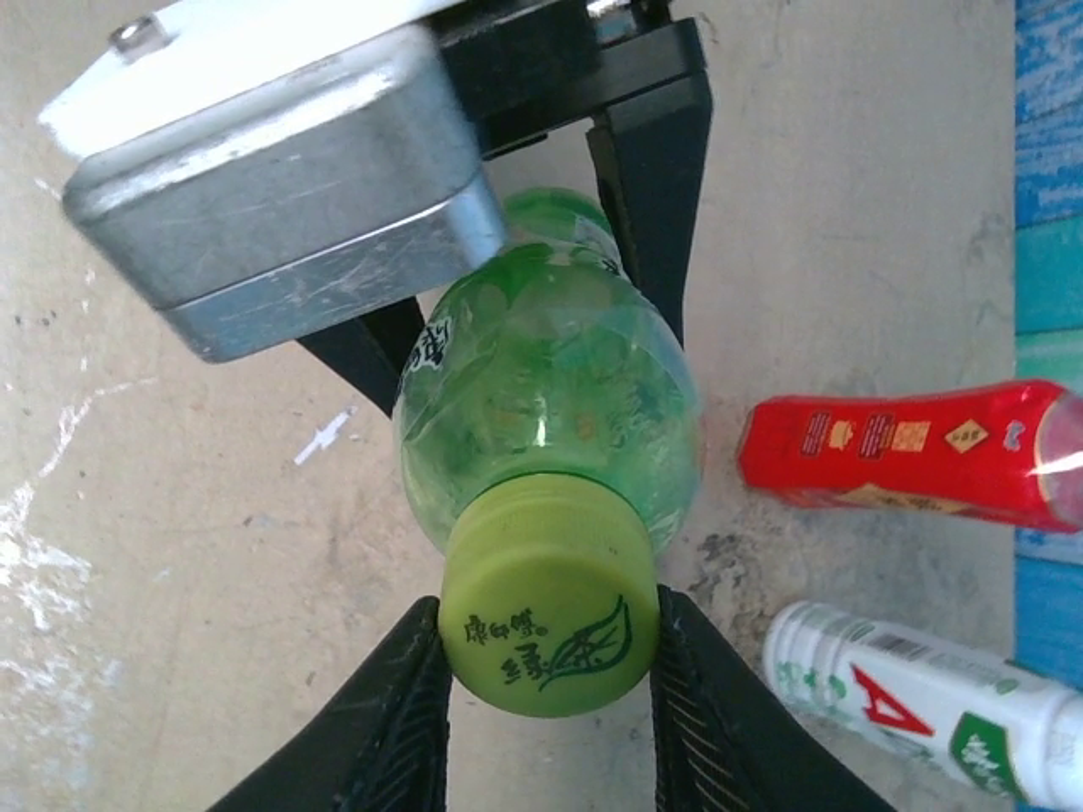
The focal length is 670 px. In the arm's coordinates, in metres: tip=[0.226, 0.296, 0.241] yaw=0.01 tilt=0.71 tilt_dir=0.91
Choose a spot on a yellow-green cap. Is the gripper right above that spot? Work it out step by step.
Yellow-green cap: at (550, 618)
Where the gripper would land: (552, 628)
Offset right in the image ≈ -0.005 m
Offset up in the image ≈ 0.004 m
Image right, in the arm's axes = (cos(yaw), sin(yaw)) = (cos(0.01), sin(0.01)) = (1.000, 0.010)
Image up, in the arm's axes = (-sin(yaw), cos(yaw)) = (-0.010, 1.000)
Move = offset right * image right + offset up * image up = -0.005 * (1.000, 0.010) + 0.004 * (-0.010, 1.000) = (-0.005, 0.004) m
Goal = tip + move = (0.226, 0.296) + (-0.005, 0.004) = (0.221, 0.300) m
Distance to move = sqrt((-0.005)^2 + 0.004^2) = 0.006 m
Lined up (within 0.02 m)? 0.006 < 0.02, so yes
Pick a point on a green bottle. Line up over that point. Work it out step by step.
Green bottle: at (559, 408)
Where the gripper would land: (552, 628)
Offset right in the image ≈ 0.004 m
Offset up in the image ≈ 0.032 m
Image right, in the arm's axes = (cos(yaw), sin(yaw)) = (cos(0.01), sin(0.01)) = (1.000, 0.010)
Image up, in the arm's axes = (-sin(yaw), cos(yaw)) = (-0.010, 1.000)
Move = offset right * image right + offset up * image up = 0.004 * (1.000, 0.010) + 0.032 * (-0.010, 1.000) = (0.004, 0.032) m
Goal = tip + move = (0.226, 0.296) + (0.004, 0.032) = (0.230, 0.328) m
Distance to move = sqrt(0.004^2 + 0.032^2) = 0.032 m
Lined up to begin with (within 0.02 m)? 0.032 >= 0.02, so no
